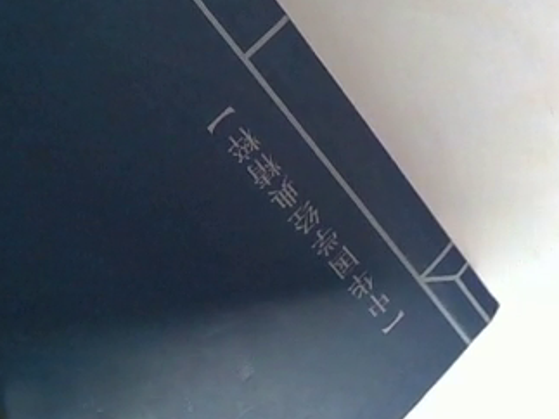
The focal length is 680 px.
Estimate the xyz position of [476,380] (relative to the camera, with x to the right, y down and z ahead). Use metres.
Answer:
(0.040, 0.034, 0.137)

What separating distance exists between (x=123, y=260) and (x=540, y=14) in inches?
3.37

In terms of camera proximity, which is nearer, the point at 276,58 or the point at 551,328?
the point at 276,58

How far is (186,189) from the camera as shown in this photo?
0.325 feet

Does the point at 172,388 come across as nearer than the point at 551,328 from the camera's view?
Yes

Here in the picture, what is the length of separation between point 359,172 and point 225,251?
0.083 feet

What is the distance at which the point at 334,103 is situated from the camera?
0.11 meters

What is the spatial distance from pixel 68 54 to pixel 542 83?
8.6cm

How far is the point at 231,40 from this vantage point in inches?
3.82

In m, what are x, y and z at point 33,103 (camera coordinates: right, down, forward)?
(-0.032, -0.014, 0.088)

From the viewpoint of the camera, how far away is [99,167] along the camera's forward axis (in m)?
0.09

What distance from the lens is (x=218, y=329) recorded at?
0.349ft

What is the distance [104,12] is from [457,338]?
0.274ft

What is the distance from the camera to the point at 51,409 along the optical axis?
0.10m

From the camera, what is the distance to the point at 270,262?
10.7 cm

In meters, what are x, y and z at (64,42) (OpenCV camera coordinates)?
(-0.028, -0.022, 0.088)

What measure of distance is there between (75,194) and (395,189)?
52mm

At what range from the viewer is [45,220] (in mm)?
92

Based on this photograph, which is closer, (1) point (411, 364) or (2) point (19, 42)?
(2) point (19, 42)

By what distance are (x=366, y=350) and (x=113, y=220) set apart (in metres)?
0.05

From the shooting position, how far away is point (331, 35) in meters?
0.11
